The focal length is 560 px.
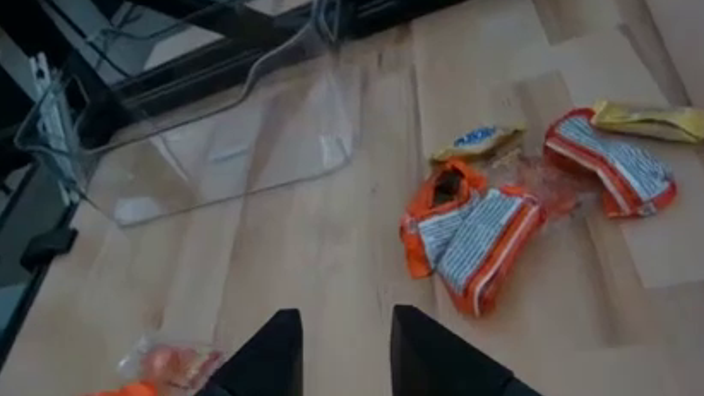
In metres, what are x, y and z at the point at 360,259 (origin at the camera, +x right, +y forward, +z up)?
(0.004, 0.338, -0.037)

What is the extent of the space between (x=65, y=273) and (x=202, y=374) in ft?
0.703

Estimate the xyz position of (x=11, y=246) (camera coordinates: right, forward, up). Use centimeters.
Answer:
(-149.1, 225.0, -20.6)

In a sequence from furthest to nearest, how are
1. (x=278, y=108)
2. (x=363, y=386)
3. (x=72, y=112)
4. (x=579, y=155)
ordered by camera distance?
(x=72, y=112)
(x=278, y=108)
(x=579, y=155)
(x=363, y=386)

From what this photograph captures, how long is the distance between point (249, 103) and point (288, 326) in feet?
0.918

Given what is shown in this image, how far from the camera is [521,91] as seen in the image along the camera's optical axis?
0.390m

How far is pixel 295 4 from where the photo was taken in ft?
1.971

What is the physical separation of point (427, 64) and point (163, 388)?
0.309 meters

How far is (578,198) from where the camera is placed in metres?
0.300

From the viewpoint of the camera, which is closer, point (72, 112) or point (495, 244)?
point (495, 244)

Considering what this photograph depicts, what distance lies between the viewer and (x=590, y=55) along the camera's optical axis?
15.37 inches

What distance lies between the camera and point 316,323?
31.6cm

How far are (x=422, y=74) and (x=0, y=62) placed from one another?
3.034m

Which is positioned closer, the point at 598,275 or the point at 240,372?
the point at 240,372

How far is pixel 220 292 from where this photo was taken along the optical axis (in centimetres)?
36.3

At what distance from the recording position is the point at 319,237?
1.194 ft

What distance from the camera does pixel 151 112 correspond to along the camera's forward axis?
0.562m

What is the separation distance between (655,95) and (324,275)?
0.707 feet

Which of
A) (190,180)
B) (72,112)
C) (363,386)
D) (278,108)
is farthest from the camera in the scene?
(72,112)

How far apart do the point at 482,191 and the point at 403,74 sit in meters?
0.167

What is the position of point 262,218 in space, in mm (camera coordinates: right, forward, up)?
(-65, 399, -15)

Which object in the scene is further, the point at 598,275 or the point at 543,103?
the point at 543,103

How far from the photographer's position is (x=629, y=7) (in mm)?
408
